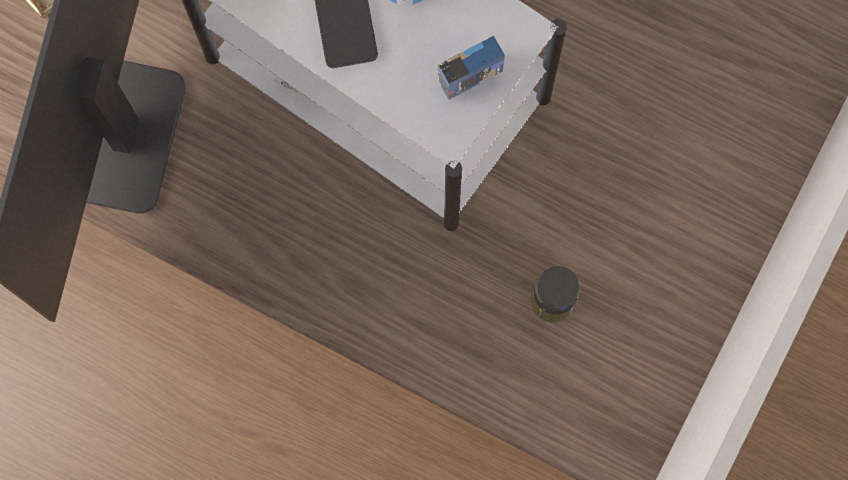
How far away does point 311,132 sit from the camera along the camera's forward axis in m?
2.510

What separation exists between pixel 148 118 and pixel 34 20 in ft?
0.772

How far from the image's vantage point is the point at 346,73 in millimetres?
2199

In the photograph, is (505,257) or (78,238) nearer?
(505,257)

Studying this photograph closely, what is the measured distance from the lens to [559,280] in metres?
2.334

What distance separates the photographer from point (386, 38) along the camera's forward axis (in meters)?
2.209

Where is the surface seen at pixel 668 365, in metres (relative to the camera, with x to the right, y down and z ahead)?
(0.348, 0.178, 2.434)

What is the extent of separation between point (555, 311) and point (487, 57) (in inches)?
16.03

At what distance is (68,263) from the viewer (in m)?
2.380

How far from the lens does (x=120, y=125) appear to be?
240.3cm

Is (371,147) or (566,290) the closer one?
(566,290)

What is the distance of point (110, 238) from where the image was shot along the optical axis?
3.340 metres

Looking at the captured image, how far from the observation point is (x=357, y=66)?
2.201 meters

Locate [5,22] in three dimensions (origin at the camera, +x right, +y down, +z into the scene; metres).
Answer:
(-0.623, -0.324, 2.549)

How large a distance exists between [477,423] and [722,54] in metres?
0.657

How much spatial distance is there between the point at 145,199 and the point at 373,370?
414 mm

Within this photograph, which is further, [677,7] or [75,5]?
[677,7]
